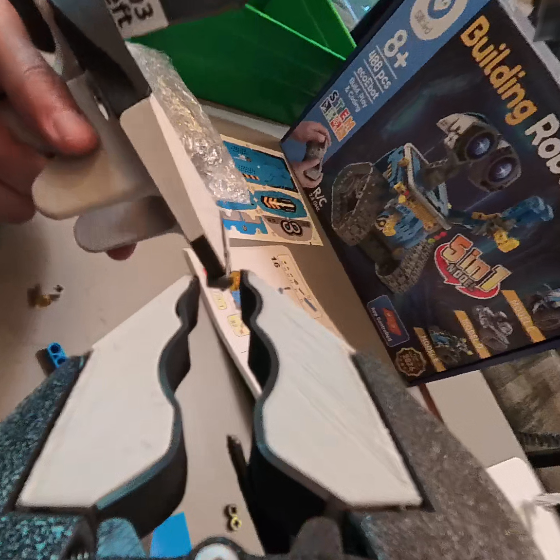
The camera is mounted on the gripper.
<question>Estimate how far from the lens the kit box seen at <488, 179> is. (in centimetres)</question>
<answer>36.1 cm</answer>
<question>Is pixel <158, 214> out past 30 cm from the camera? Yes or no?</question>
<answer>no</answer>
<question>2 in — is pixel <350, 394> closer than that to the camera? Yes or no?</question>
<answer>no</answer>
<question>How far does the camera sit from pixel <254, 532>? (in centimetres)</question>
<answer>22.9 cm</answer>
